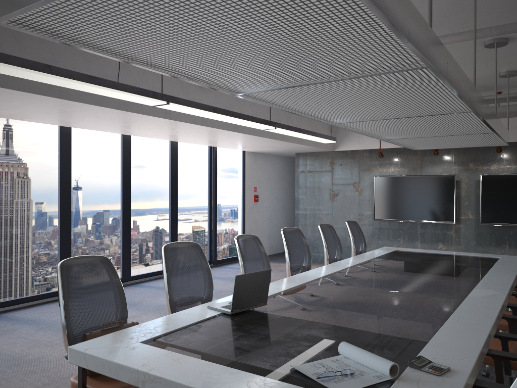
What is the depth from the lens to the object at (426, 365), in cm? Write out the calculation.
Edge pixels: (411, 359), (447, 371)
Real size across the line of sight ~ 18.6 cm
Apparent size = sqrt((447 - 411)**2 + (371 - 359)**2) = 38 px
Focal length ~ 450 px
Distance = focal length * real size / apparent size = 450 * 18.6 / 38 = 220.3 cm
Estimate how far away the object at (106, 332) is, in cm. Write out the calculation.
Edge pixels: (132, 321), (90, 377)
Real size across the line of sight ~ 44.8 cm
Apparent size = sqrt((132 - 90)**2 + (377 - 321)**2) = 70 px
Distance = focal length * real size / apparent size = 450 * 44.8 / 70 = 288.0 cm
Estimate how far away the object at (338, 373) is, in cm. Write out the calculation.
Edge pixels: (318, 376), (354, 372)
Real size across the line of sight ~ 16.8 cm
Apparent size = sqrt((354 - 318)**2 + (376 - 372)**2) = 36 px
Distance = focal length * real size / apparent size = 450 * 16.8 / 36 = 210.0 cm
